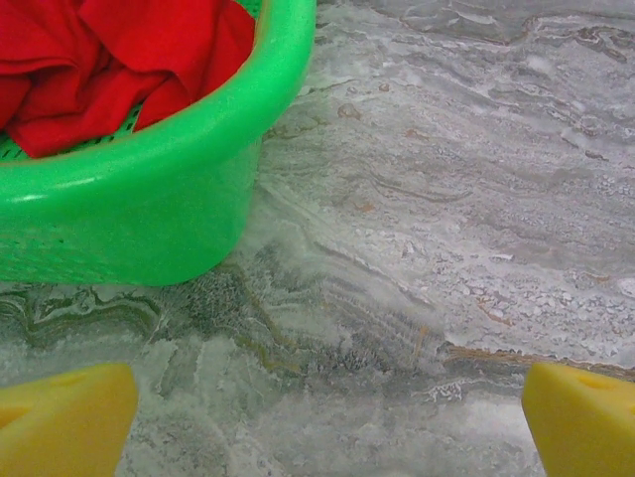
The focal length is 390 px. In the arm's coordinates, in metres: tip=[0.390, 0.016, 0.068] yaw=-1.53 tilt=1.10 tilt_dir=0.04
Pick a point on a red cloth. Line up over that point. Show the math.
Red cloth: pixel (80, 60)
Spot straight below the gripper: (328, 432)
Error right in the picture ≈ -0.136 m
Error up in the picture ≈ 0.181 m
Picture right, in the arm's axes = (cos(yaw), sin(yaw)) = (cos(-1.53), sin(-1.53)) = (0.041, -0.999)
Picture up, in the arm's axes = (-sin(yaw), cos(yaw)) = (0.999, 0.041)
Move = error right * picture right + error up * picture up = -0.136 * (0.041, -0.999) + 0.181 * (0.999, 0.041) = (0.175, 0.143) m
Target = tip + move = (0.390, 0.016) + (0.175, 0.143) = (0.565, 0.159) m
Distance to move = sqrt(0.175^2 + 0.143^2) = 0.226 m
Lined up to begin with (within 0.02 m)? 0.226 >= 0.02, so no
